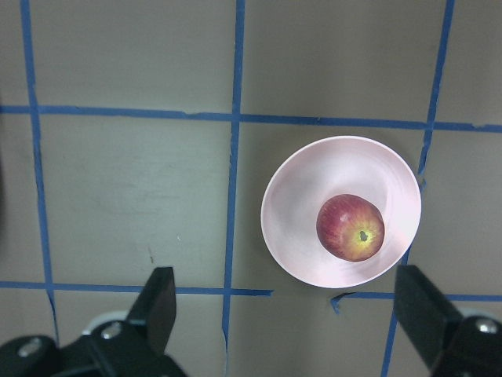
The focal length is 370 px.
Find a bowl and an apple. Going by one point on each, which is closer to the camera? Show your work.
Bowl: pixel (356, 165), depth ≈ 45.5 cm
Apple: pixel (351, 229), depth ≈ 40.7 cm
Compare the depths: 40.7 < 45.5
Closer: apple
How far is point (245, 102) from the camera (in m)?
0.437
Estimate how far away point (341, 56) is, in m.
0.427
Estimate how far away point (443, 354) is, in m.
0.078
